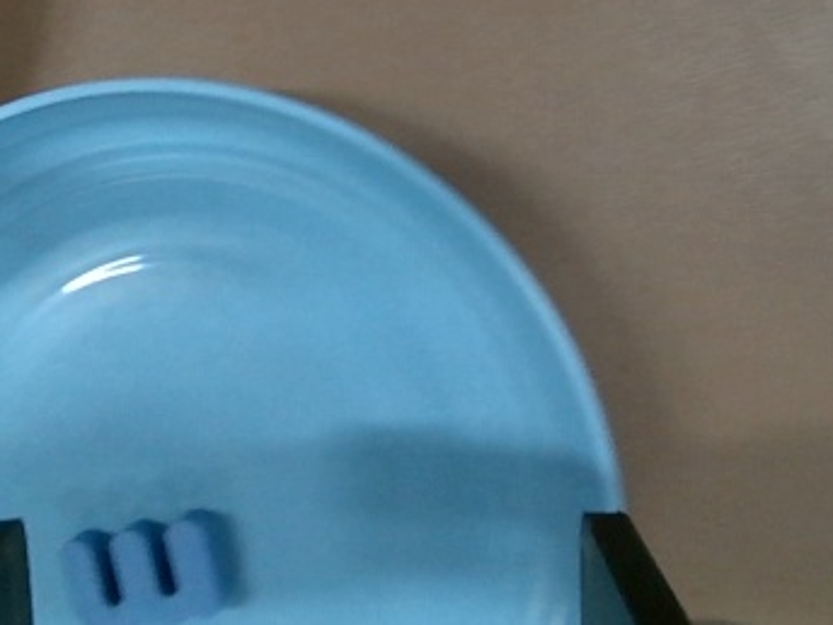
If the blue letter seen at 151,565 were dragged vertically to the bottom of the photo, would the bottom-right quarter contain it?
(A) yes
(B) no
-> B
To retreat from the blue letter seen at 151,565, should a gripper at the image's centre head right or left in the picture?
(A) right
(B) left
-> A
